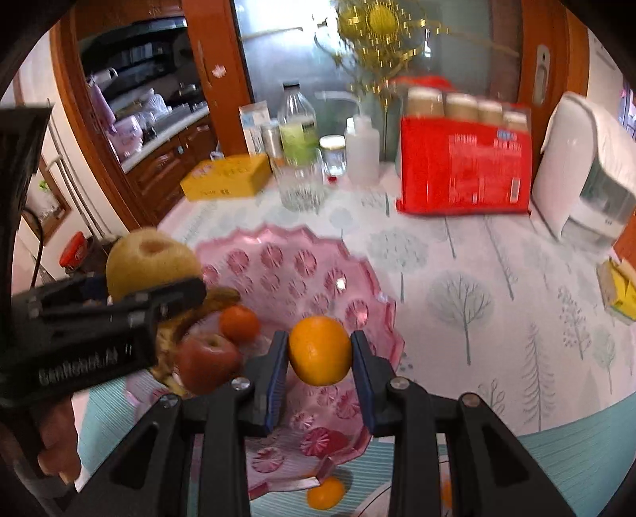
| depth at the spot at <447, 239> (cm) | 33.3 |
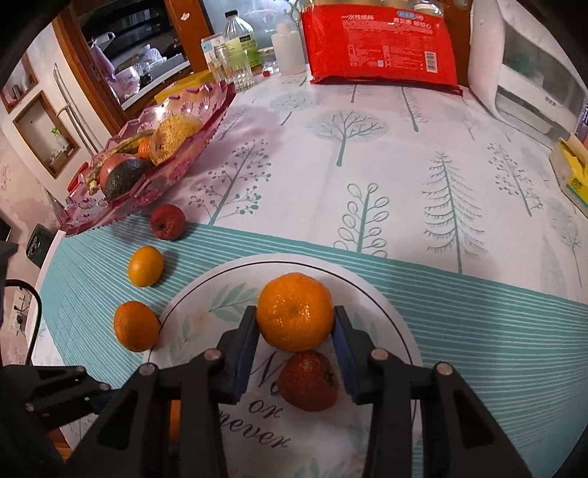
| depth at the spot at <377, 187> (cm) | 18.1 |
